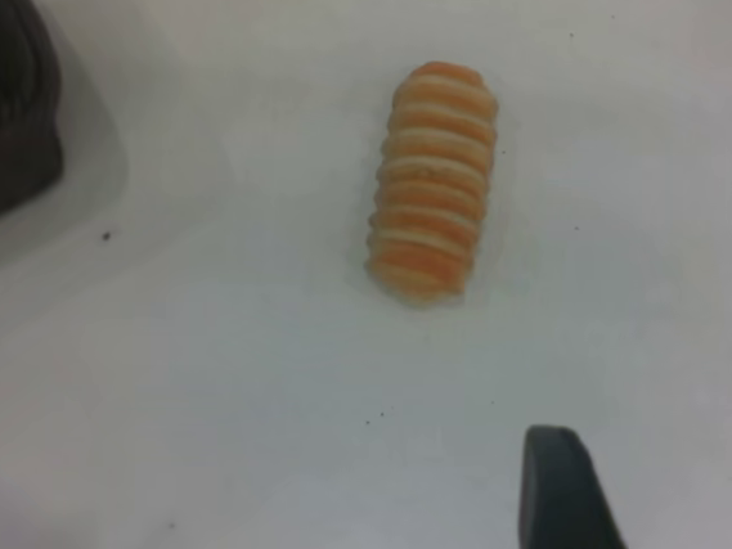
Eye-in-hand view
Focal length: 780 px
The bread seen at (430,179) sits 42.4 cm from the camera.
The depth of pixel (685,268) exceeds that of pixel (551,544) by 34.2 cm.
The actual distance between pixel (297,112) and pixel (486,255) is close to 15.1 cm.
